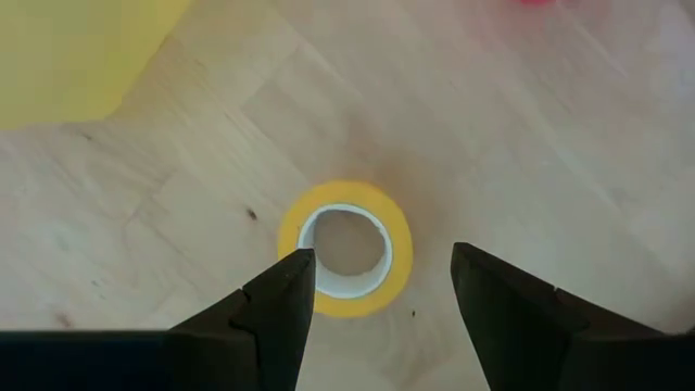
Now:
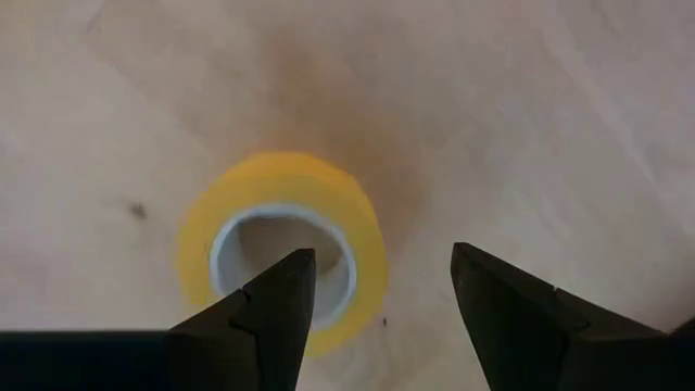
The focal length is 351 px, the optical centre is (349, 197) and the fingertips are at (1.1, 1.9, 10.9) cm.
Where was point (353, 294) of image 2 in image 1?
[387, 276]
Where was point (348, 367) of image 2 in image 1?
[383, 352]
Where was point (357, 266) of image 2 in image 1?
[393, 252]
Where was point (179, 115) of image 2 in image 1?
[289, 155]
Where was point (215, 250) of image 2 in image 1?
[302, 233]
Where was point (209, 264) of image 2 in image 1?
[299, 242]
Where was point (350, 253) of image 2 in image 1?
[389, 243]
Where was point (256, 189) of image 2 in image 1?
[331, 195]
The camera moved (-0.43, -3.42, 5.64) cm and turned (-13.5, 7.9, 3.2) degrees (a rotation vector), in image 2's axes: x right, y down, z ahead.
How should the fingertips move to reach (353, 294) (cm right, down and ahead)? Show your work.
Match in image 1: (387, 276)
Lens distortion: small
Corrected for the turn = (387, 276) rotated by (13.5, -7.9, -3.2) degrees = (340, 191)
Parallax in y = 191 - 294 = -103 px
Pixels from centre = 191 - 197 = -6 px
Depth = (focal length × move down - pixels from centre × move ahead) / parallax = (351 × (-3.42) - (-6) × 5.64) / (-103) = (-1200.42 - (-33.84)) / (-103) = -1166.58 / (-103) = 11.3 cm
Right of the camera = (x - centre x) × depth / focal length = (353 - 349) × 11.3 / 351 = 0.1 cm
Down from the camera = (y - centre y) × depth / focal length = (294 - 197) × 11.3 / 351 = 3.1 cm
Offset = (right, down, depth) - fingertips = (0.1, 3.1, 11.3) - (1.1, 1.9, 10.9) = (-1.0, 1.2, 0.4) cm
Between the fingers? maybe
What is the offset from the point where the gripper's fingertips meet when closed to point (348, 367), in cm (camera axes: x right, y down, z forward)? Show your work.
Match in image 1: (383, 352)
Lens distortion: small
Corrected for the turn = (383, 352) rotated by (13.5, -7.9, -3.2) degrees = (339, 260)
Parallax in y = 260 - 367 = -107 px
Pixels from centre = 260 - 197 = 63 px
Depth = (focal length × move down - pixels from centre × move ahead) / parallax = (351 × (-3.42) - 63 × 5.64) / (-107) = (-1200.42 - 355.32) / (-107) = -1555.74 / (-107) = 14.5 cm
Right of the camera = (x - centre x) × depth / focal length = (348 - 349) × 14.5 / 351 = 0.0 cm
Down from the camera = (y - centre y) × depth / focal length = (367 - 197) × 14.5 / 351 = 7.0 cm
Offset = (right, down, depth) - fingertips = (0.0, 7.0, 14.5) - (1.1, 1.9, 10.9) = (-1.1, 5.1, 3.6) cm
Between the fingers? no
